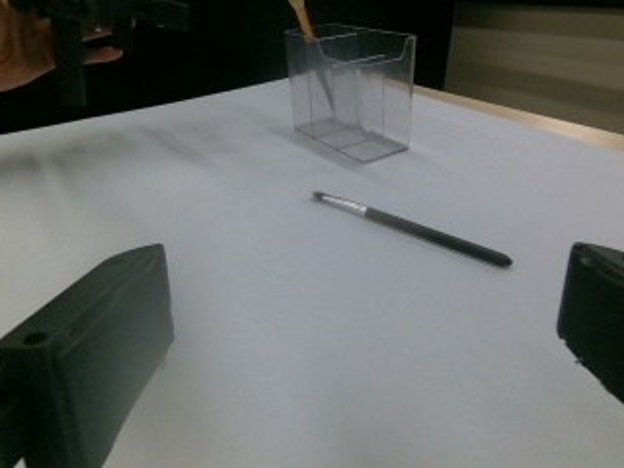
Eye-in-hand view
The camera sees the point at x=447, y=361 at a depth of 19 centimeters.
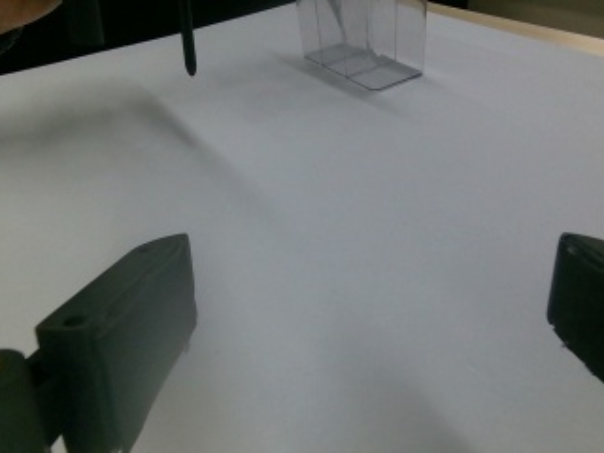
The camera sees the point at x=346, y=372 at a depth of 16 centimeters.
